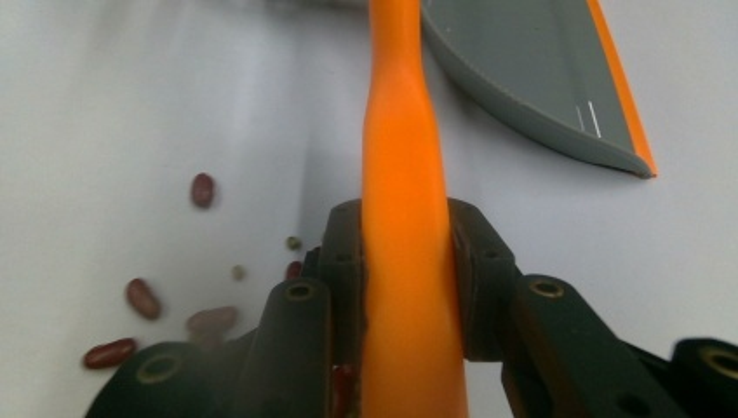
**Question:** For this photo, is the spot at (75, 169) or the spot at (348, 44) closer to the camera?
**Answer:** the spot at (75, 169)

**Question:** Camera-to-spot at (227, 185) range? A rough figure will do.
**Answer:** approximately 16 cm

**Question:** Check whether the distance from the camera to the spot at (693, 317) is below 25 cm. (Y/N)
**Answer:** Y

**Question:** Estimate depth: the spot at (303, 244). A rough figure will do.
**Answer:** approximately 16 cm

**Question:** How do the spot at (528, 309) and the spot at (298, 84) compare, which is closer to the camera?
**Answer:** the spot at (528, 309)

